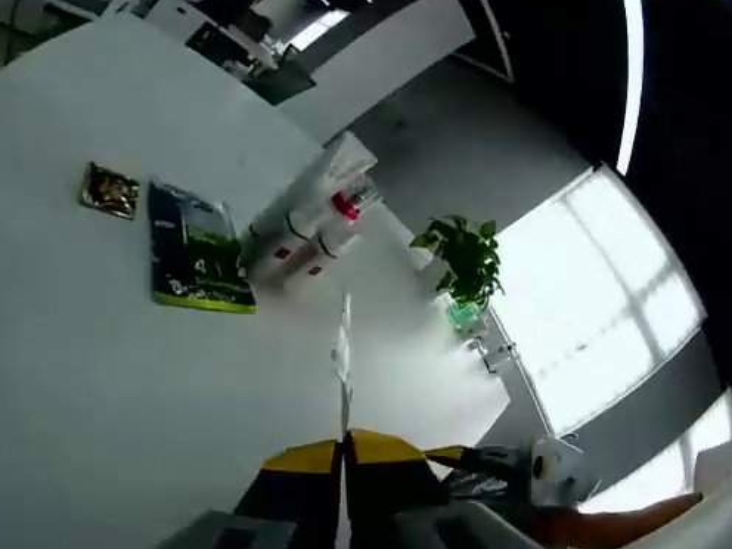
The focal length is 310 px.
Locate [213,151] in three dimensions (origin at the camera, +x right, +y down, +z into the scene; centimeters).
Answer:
(-23.6, -19.9, 42.3)

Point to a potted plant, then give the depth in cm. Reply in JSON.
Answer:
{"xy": [464, 251], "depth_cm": 110.1}

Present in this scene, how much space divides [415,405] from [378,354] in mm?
116

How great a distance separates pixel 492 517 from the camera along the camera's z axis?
0.049 metres

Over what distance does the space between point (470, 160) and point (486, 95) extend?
986 mm

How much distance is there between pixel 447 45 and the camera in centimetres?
239.8

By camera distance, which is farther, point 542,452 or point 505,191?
point 505,191

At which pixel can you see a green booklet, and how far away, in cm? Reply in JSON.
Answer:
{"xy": [198, 247], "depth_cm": 27.5}

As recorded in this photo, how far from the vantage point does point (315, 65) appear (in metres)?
2.292

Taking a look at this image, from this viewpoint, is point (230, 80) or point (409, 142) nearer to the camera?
point (230, 80)

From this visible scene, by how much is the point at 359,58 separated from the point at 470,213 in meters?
1.717

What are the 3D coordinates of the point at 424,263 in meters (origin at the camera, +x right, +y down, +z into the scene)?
(0.283, -0.055, 1.496)

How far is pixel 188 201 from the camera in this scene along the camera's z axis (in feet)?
0.980

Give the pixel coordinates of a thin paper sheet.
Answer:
[343, 349]

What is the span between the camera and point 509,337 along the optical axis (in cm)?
226.0

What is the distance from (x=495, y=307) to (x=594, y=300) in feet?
2.845

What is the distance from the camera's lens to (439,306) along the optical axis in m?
1.211

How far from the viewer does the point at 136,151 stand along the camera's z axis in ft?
0.875

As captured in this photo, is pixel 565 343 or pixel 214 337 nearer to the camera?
pixel 214 337

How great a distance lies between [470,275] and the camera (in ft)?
3.610
